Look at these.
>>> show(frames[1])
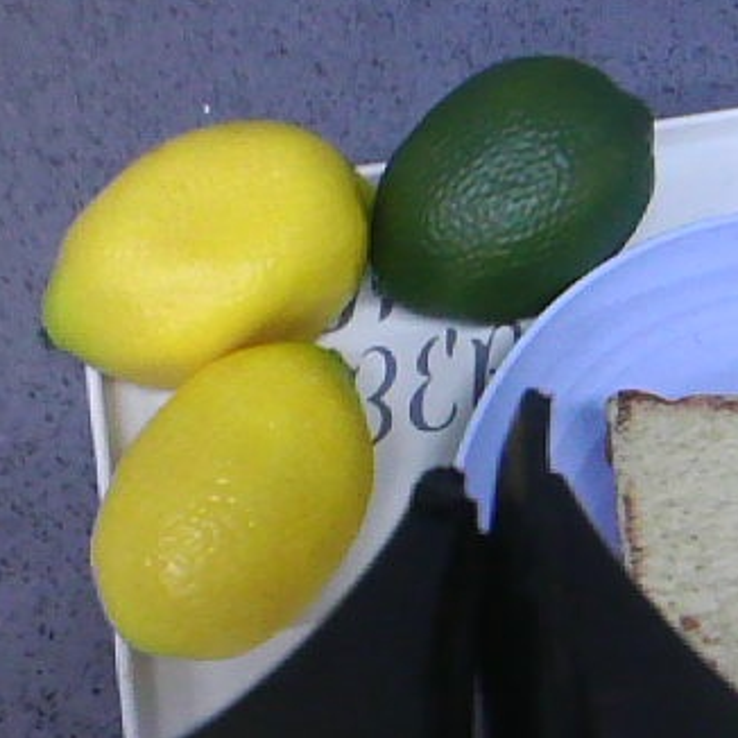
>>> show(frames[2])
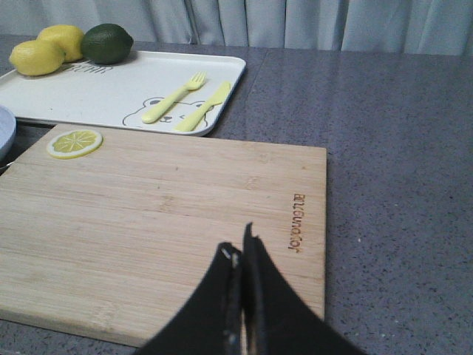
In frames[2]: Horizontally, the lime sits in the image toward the left.
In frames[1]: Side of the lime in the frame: right.
